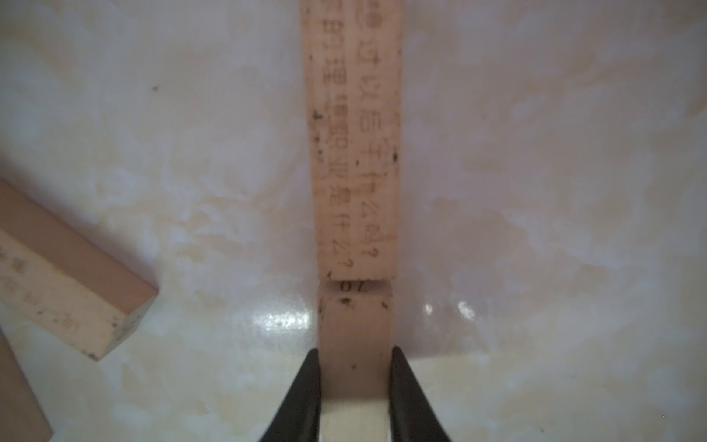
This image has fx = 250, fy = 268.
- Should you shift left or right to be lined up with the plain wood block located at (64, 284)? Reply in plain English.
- The plain wood block located at (64, 284) lies to the gripper's left.
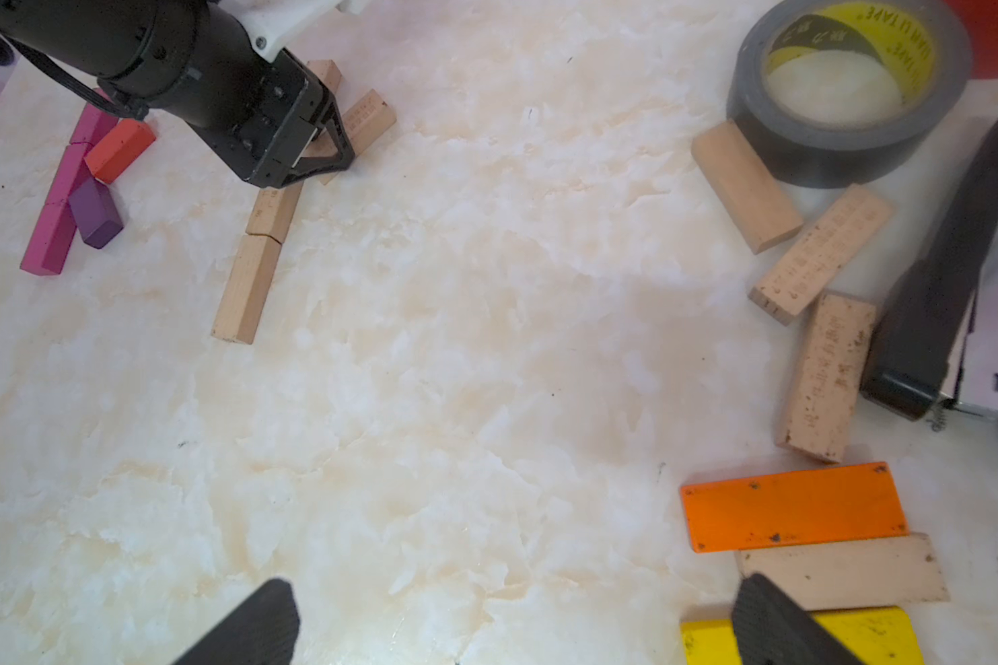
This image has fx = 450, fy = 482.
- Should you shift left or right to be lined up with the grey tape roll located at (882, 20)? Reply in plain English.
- The grey tape roll located at (882, 20) lies to the gripper's right.
